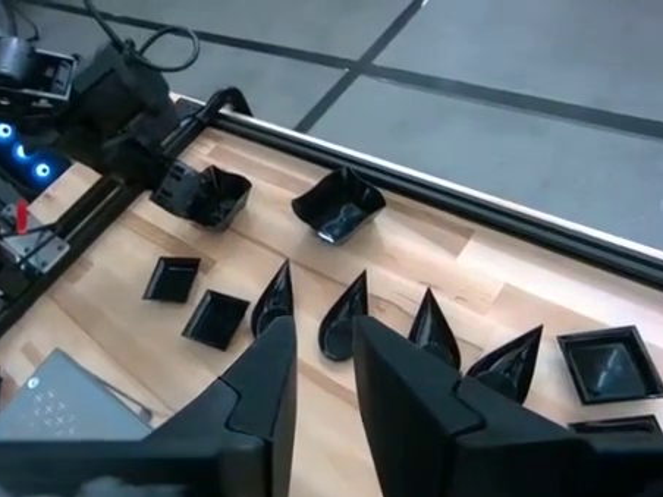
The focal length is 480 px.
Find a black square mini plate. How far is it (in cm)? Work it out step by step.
Location: (612, 371)
Edges: (607, 329), (618, 400)
Size in pixels = sqrt((618 - 607)^2 + (400 - 329)^2) = 72 px
True size: about 5.9 cm
Distance = focal length * true size / size in pixels = 480 * 5.9 / 72 = 39.3 cm
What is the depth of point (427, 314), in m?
0.45
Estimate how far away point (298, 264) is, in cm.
55.7
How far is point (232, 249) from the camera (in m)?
0.60
